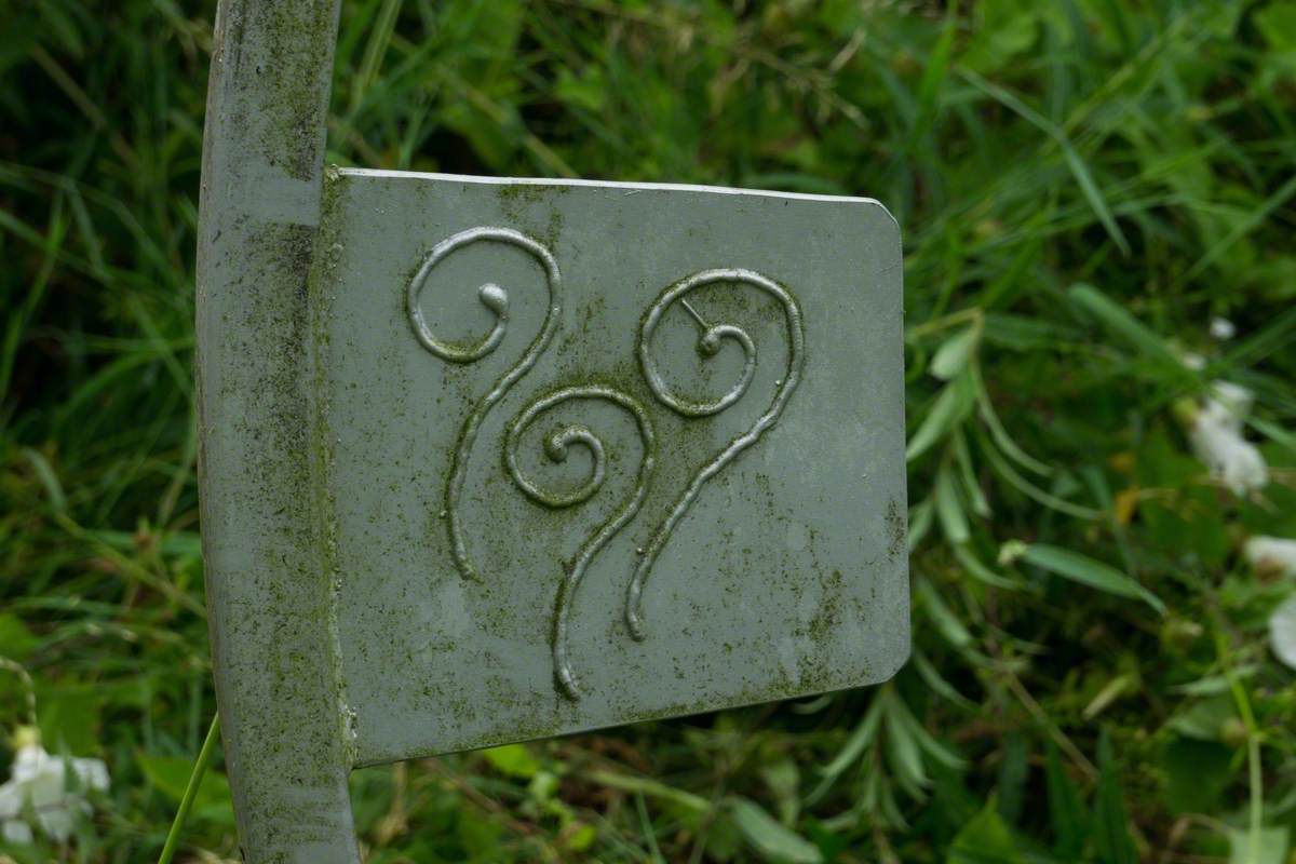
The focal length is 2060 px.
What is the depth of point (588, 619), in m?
0.561
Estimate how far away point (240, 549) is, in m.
0.519
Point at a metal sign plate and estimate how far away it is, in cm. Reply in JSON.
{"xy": [604, 449], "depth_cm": 56.0}
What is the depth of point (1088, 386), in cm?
102.0
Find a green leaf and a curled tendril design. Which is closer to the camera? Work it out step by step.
Green leaf: pixel (1089, 572), depth ≈ 84.1 cm
Curled tendril design: pixel (714, 406), depth ≈ 57.0 cm
Comparison: 57.0 < 84.1
Closer: curled tendril design
